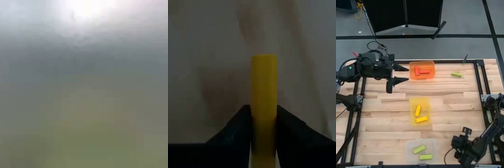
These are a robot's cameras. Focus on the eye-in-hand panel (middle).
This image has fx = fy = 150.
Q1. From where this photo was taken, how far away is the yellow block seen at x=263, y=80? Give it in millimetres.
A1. 78

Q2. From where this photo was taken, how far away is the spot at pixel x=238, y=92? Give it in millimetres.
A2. 119

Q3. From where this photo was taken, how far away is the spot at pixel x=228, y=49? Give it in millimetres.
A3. 116

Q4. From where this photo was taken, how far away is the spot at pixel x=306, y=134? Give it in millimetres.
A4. 65

